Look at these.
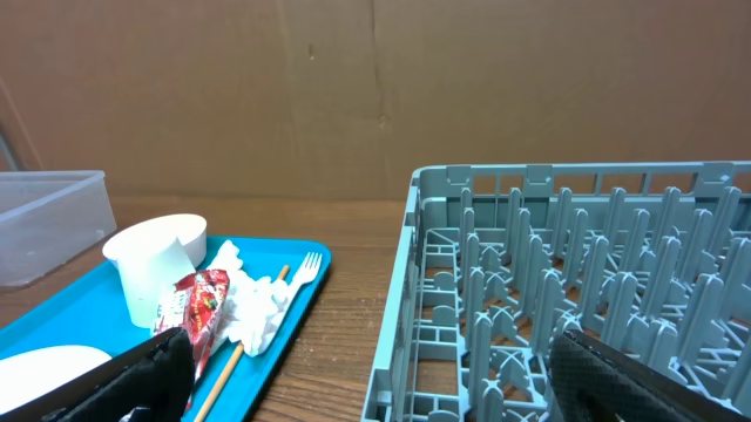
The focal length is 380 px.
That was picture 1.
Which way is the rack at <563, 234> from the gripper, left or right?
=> right
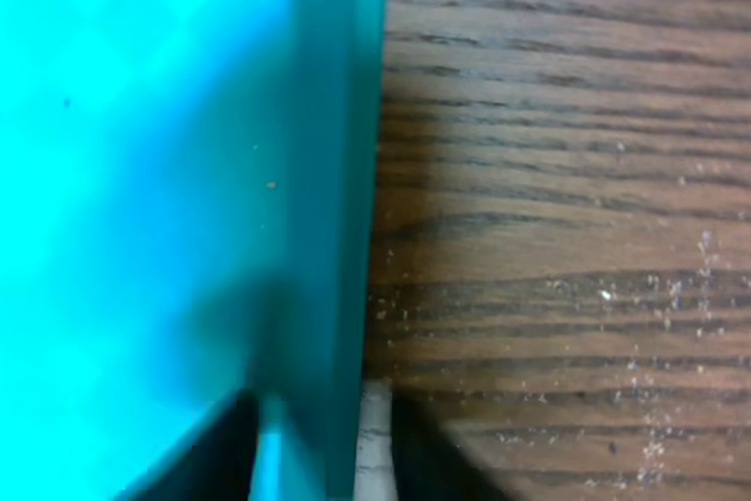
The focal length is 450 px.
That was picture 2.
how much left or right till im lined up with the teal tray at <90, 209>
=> left by 46 mm
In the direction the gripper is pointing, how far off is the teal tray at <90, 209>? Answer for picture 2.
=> about 13 mm
